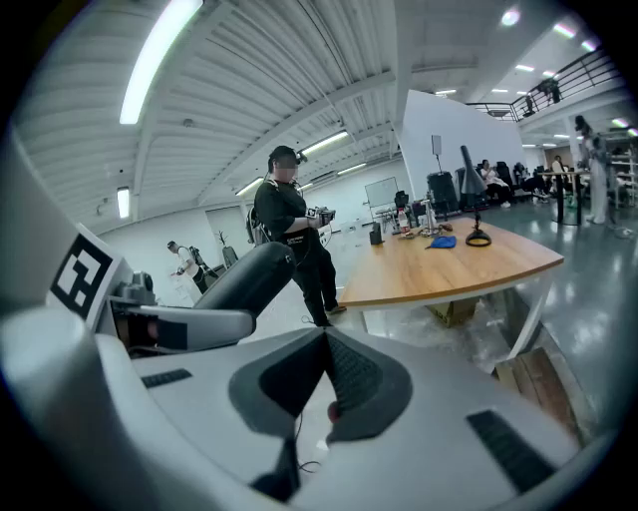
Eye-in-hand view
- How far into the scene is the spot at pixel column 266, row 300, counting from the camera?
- 5.9 in
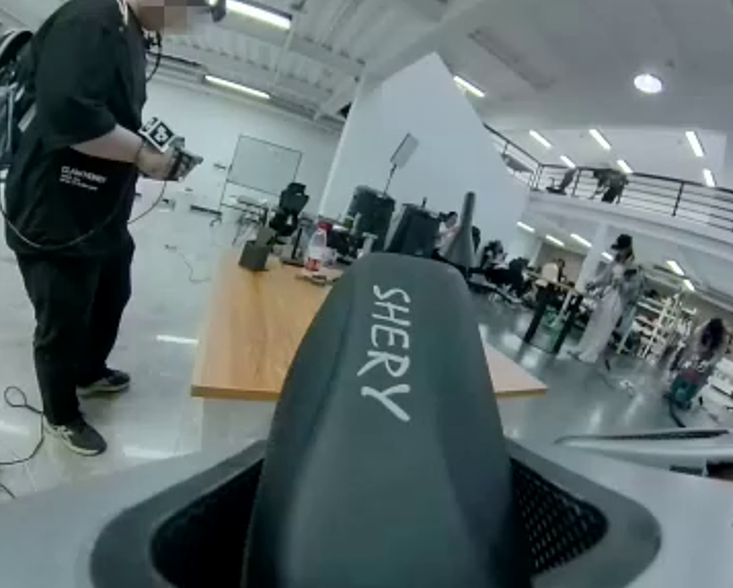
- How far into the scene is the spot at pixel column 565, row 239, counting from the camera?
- 214.5 in
